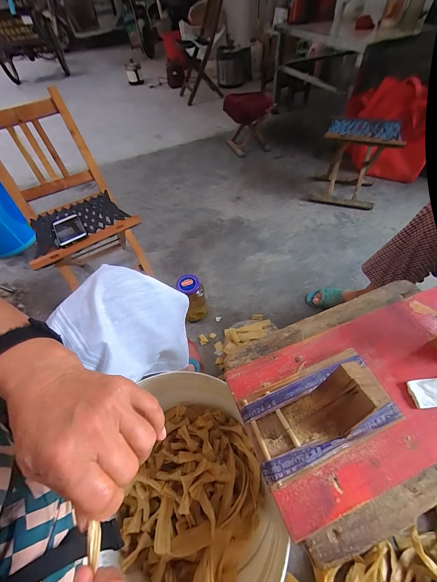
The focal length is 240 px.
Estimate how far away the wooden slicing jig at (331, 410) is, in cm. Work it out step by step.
Edge pixels: (254, 448), (378, 381)
True size ~ 14.1 cm
Apparent size = sqrt((378 - 254)**2 + (448 - 381)**2) = 141 px
Distance = focal length * true size / apparent size = 240 * 14.1 / 141 = 24.0 cm
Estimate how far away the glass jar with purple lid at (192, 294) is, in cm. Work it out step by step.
Edge pixels: (186, 274), (200, 320)
True size ~ 16.4 cm
Apparent size = sqrt((200 - 186)**2 + (320 - 274)**2) = 48 px
Distance = focal length * true size / apparent size = 240 * 16.4 / 48 = 82.0 cm
